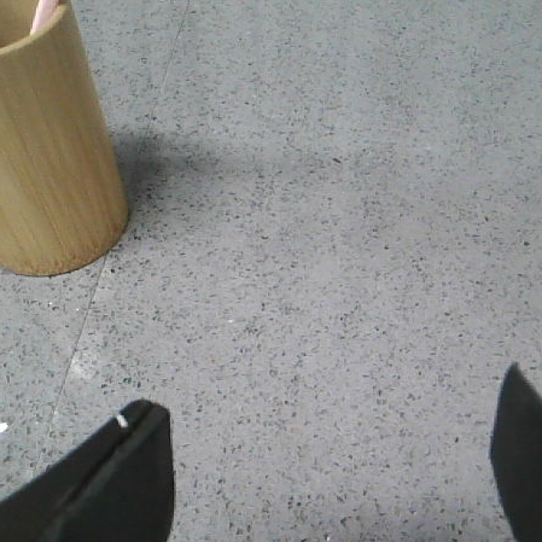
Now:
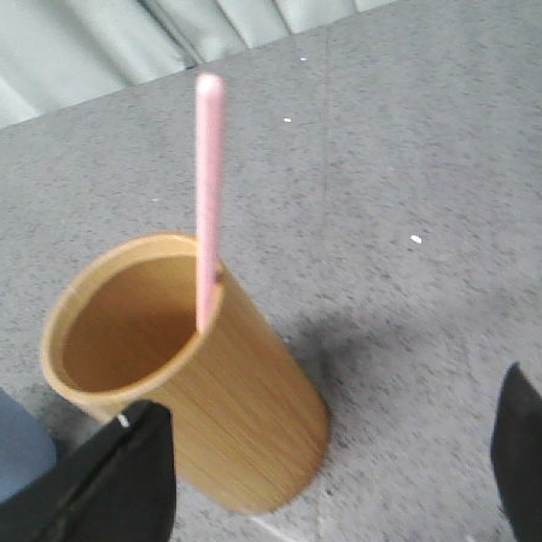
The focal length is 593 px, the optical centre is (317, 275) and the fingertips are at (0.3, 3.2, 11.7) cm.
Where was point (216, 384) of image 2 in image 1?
[32, 96]
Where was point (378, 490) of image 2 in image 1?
[160, 275]
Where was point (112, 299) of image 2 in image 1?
out of view
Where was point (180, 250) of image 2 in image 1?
out of view
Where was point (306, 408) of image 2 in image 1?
[111, 188]
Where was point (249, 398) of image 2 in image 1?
[60, 134]
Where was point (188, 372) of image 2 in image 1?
[8, 64]
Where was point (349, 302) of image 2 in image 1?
[176, 129]
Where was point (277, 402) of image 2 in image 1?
[85, 157]
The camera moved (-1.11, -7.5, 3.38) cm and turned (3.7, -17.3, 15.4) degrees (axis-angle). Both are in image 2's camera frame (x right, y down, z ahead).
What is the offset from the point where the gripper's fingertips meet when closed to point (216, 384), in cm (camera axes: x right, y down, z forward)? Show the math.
In image 1: (32, 96)
Lens distortion: small
With the camera's turn undone = (32, 96) rotated by (-3.7, 17.3, -15.4) degrees = (203, 202)
Disparity in y = 202 - 384 = -182 px
Pixels from centre = 202 - 275 = -73 px
Depth = (focal length * move down - pixels from centre * move ahead) / disparity = (593 * (-7.5) - (-73) * 3.38) / (-182) = (-4447.5 - (-246.74)) / (-182) = -4200.76 / (-182) = 23.1 cm
Right of the camera = (x - centre x) * depth / focal length = (216 - 317) * 23.1 / 593 = -3.9 cm
Down from the camera = (y - centre y) * depth / focal length = (384 - 275) * 23.1 / 593 = 4.2 cm
Offset = (right, down, depth) - fingertips = (-3.9, 4.2, 23.1) - (0.3, 3.2, 11.7) = (-4.2, 1.0, 11.4) cm
If I closed now, would that point be between the fingertips? no
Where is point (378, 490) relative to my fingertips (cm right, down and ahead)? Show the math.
In image 1: (160, 275)
Lens distortion: small
With the camera's turn undone = (160, 275) rotated by (-3.7, 17.3, -15.4) degrees = (351, 329)
Disparity in y = 329 - 490 = -161 px
Pixels from centre = 329 - 275 = 54 px
Depth = (focal length * move down - pixels from centre * move ahead) / disparity = (593 * (-7.5) - 54 * 3.38) / (-161) = (-4447.5 - 182.52) / (-161) = -4630.02 / (-161) = 28.8 cm
Right of the camera = (x - centre x) * depth / focal length = (378 - 317) * 28.8 / 593 = 3.0 cm
Down from the camera = (y - centre y) * depth / focal length = (490 - 275) * 28.8 / 593 = 10.4 cm
Offset = (right, down, depth) - fingertips = (3.0, 10.4, 28.8) - (0.3, 3.2, 11.7) = (2.7, 7.2, 17.1) cm
If I closed now, would that point be between the fingertips? no
